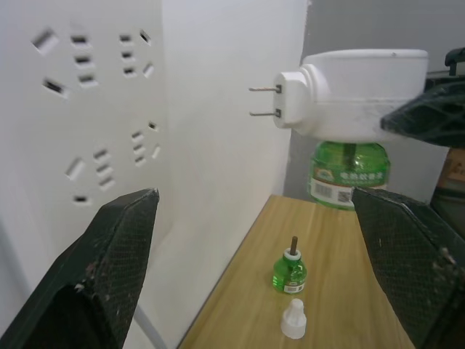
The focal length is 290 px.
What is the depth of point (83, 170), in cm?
11.1
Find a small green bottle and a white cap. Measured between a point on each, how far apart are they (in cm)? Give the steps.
Small green bottle: pixel (289, 271), depth ≈ 35.6 cm
White cap: pixel (293, 321), depth ≈ 30.0 cm
Offset in the image plane ≈ 3.4 cm
Depth offset = 35.6 − 30.0 = 5.6 cm
Straight-line distance = √(offset in the image plane² + depth offset²) = √(3.4² + 5.6²) = 6.6 cm
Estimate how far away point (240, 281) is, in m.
0.383
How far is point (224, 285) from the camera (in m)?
0.373
